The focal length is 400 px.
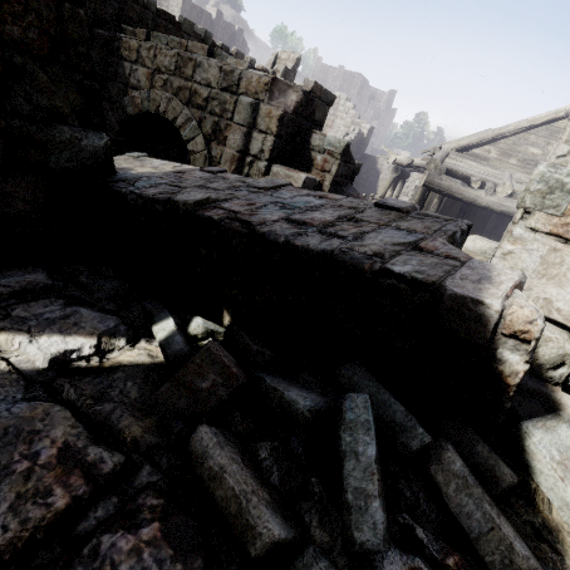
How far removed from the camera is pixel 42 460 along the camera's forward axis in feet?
6.21

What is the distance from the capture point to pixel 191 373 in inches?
96.4

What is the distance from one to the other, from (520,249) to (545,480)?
1.48 meters

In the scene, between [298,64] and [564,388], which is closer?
[564,388]

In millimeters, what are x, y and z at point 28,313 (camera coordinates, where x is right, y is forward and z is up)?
(-1968, 2982, -217)

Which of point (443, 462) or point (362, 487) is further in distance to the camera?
point (443, 462)

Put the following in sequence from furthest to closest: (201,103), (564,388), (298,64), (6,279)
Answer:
(298,64)
(201,103)
(6,279)
(564,388)

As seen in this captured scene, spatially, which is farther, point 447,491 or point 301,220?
point 301,220

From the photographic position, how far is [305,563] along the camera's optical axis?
64.0 inches

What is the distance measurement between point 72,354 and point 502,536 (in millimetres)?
2664

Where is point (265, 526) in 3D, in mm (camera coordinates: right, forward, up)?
(-86, 1657, -1023)

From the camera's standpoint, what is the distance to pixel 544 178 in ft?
8.90

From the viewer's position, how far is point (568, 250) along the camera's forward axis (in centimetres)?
254

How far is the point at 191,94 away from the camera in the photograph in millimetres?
8777

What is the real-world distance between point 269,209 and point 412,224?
1111 millimetres

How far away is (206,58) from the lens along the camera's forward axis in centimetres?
848

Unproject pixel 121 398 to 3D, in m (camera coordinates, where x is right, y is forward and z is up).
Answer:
(-1.04, 2.47, -0.72)

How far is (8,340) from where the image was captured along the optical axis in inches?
103

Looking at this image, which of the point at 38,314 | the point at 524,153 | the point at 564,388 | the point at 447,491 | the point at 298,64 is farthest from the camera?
the point at 298,64

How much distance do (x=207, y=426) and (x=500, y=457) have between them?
1.55 metres

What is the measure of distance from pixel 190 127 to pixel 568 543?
8.99 m

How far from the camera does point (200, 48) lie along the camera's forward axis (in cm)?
854

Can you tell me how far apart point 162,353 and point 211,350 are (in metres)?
0.53
